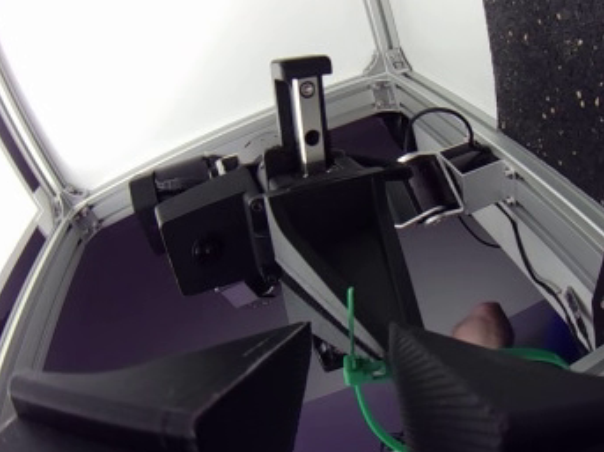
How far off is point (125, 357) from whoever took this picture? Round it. 161 cm
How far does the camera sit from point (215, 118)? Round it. 77 cm
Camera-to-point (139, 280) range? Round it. 182 cm
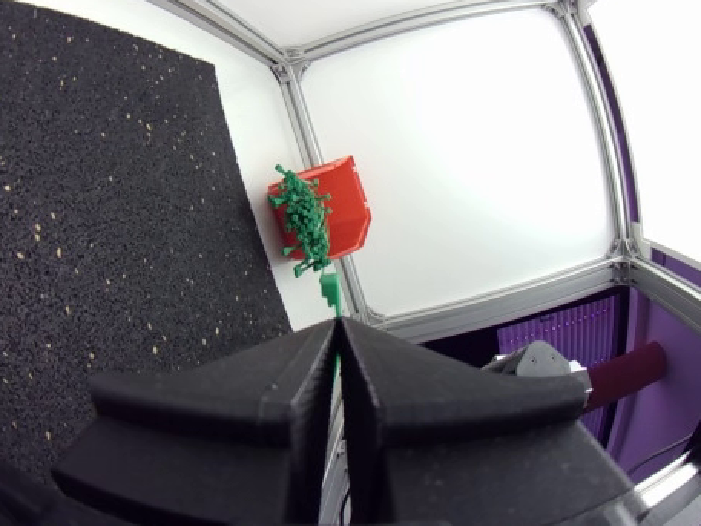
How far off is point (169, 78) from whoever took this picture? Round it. 31 cm
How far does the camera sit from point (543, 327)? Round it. 253 cm
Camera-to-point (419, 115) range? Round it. 75 cm
